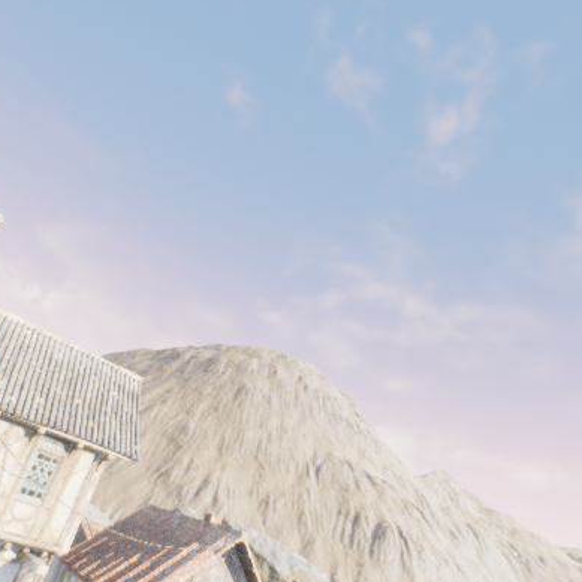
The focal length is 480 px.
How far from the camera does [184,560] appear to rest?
1504 centimetres

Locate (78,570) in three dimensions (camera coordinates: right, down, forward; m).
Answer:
(-8.00, 10.58, 16.40)

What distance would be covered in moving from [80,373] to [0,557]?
5.65m

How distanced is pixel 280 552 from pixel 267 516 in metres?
22.4

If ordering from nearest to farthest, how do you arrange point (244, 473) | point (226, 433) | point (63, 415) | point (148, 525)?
point (63, 415)
point (148, 525)
point (244, 473)
point (226, 433)

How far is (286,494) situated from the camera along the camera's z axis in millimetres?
64873

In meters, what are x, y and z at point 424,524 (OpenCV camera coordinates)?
(20.62, 36.78, 71.41)

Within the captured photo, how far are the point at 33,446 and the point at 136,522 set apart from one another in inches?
357

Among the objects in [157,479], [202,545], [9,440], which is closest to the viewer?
[9,440]

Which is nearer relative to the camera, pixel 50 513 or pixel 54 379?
pixel 50 513

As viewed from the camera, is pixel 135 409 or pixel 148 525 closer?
pixel 135 409

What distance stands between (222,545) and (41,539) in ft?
18.5

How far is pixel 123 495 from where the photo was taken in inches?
2173

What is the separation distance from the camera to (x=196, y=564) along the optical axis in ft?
47.7

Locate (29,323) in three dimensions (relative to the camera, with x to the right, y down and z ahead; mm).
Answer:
(-8533, 1176, 15134)

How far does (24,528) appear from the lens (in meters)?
11.9

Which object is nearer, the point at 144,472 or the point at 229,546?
the point at 229,546

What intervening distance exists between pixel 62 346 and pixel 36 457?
13.3 feet

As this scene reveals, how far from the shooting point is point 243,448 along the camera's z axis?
71.9m

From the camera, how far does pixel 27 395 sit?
42.4 feet

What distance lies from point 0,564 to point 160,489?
164 ft

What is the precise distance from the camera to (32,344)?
1458 cm

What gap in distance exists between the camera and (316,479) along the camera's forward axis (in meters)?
71.2
